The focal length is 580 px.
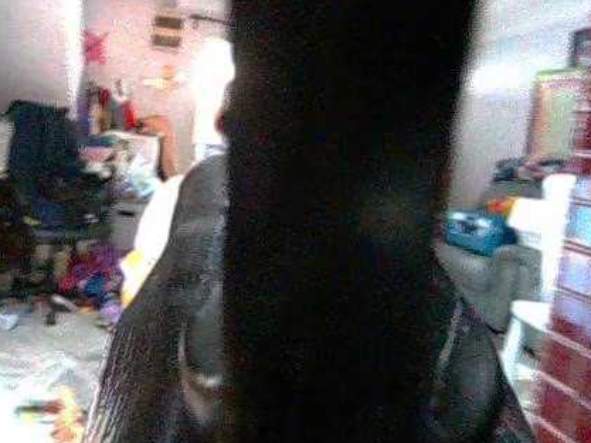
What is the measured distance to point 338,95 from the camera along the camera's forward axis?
0.05 meters

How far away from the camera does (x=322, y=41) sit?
5.2cm

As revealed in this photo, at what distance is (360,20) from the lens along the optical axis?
2.03 inches

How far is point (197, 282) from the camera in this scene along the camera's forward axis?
0.215 ft

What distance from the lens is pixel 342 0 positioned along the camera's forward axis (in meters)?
0.05

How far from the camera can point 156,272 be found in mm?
73

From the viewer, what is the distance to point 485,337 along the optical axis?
75 mm

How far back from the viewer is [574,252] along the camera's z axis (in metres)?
0.66
